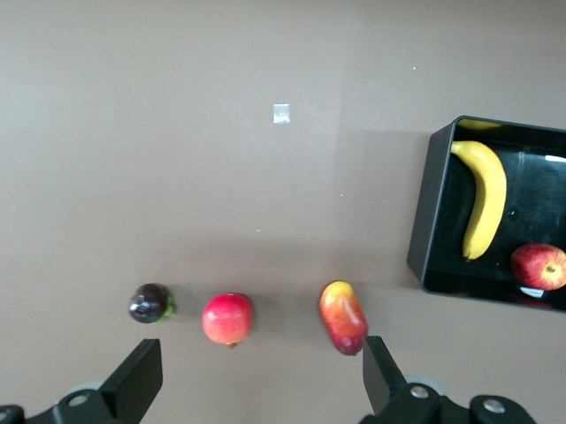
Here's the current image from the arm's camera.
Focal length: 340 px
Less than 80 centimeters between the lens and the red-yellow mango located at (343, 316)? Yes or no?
yes
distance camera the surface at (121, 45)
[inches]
Roughly 20.9 inches.
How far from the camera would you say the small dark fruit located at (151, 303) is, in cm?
53.3 centimeters, roughly.
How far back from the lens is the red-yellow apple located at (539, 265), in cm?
Its depth is about 49.7 centimeters.
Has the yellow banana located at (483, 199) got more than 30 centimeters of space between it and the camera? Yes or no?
yes
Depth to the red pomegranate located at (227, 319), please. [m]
The red pomegranate located at (227, 319) sits about 0.519 meters away.
